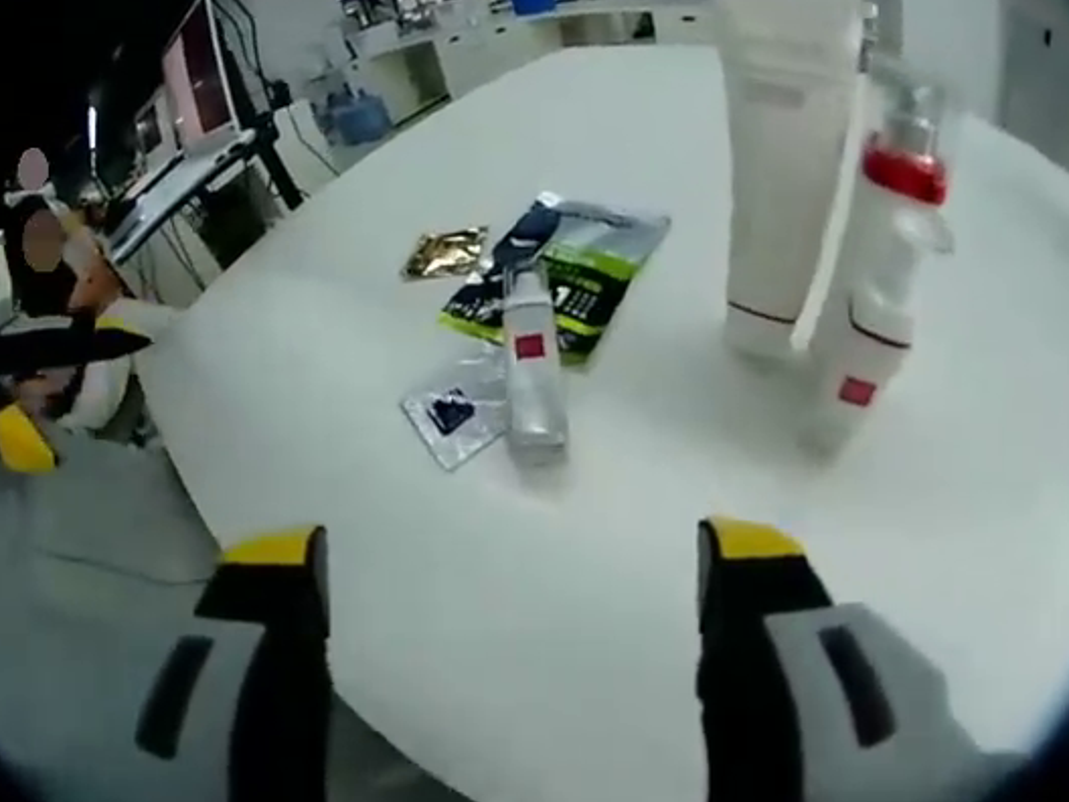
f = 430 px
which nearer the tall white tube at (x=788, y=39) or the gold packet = The tall white tube
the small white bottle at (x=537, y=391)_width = 2.5 cm
